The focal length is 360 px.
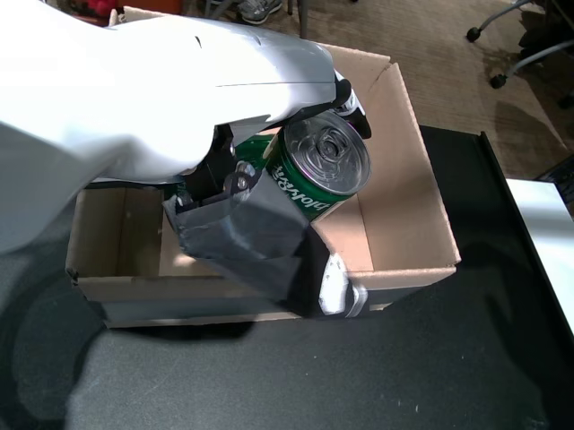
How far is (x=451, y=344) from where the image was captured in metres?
0.310

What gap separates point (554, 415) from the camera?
309 millimetres

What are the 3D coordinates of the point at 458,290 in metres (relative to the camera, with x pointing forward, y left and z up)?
(0.340, -0.156, -0.071)

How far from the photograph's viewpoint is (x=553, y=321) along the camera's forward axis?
0.359 meters

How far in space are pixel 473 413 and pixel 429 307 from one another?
0.088m

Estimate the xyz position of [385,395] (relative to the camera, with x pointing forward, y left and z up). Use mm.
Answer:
(272, -69, -137)

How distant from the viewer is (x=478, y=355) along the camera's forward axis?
1.030 ft

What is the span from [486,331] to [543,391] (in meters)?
0.069

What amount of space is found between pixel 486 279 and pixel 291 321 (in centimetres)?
21.2

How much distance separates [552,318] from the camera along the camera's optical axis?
14.19 inches

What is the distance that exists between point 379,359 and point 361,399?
0.034 metres

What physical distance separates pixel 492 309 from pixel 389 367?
133 millimetres

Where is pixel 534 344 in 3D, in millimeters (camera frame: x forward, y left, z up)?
(338, -229, -123)

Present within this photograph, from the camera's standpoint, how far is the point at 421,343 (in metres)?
0.302

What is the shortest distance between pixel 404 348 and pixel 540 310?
17.2 cm

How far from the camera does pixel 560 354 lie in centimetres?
34.2

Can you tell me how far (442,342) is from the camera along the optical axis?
12.15 inches

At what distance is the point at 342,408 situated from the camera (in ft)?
0.845
